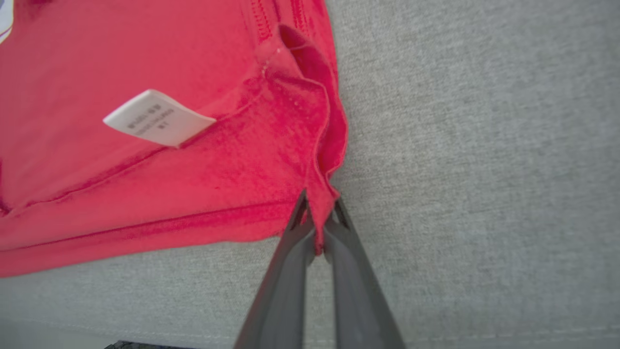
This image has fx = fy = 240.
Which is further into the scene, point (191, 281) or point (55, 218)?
Point (55, 218).
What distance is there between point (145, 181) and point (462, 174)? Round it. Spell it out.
Sixteen centimetres.
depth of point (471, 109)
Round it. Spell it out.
Nine centimetres.
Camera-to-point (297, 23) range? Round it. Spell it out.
Eleven centimetres.
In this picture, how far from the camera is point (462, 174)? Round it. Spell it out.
Nine centimetres.
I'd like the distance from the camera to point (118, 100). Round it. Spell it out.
Fourteen centimetres.
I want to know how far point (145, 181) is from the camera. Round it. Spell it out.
Thirteen centimetres.
